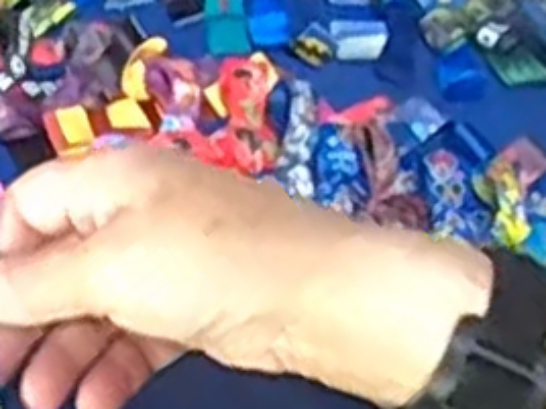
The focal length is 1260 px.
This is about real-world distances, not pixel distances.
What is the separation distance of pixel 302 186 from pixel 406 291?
19.1 centimetres

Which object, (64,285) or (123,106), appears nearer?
(64,285)

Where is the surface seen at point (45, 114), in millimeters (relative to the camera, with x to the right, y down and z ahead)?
(-105, -41, 575)

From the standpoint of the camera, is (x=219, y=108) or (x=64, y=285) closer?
(x=64, y=285)

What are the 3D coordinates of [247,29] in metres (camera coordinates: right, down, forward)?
(-0.013, -0.088, 0.635)

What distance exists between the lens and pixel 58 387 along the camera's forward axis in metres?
0.43

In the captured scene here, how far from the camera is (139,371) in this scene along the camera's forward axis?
45.2 centimetres

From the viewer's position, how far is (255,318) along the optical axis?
390mm

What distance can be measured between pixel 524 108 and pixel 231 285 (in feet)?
0.90

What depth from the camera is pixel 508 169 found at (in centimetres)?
56.9

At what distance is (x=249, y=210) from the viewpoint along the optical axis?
38.4 centimetres

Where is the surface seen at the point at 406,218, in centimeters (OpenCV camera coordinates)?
(5.8, 0.6, 56.3)

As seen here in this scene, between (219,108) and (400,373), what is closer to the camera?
(400,373)

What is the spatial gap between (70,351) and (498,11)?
314 millimetres

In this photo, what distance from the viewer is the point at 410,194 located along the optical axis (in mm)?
570

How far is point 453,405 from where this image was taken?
1.268 feet

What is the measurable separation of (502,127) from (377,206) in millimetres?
89

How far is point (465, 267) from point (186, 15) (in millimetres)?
292

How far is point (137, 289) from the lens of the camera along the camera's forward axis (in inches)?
15.57

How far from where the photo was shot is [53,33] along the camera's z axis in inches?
24.86

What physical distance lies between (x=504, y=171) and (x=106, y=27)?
0.21 meters
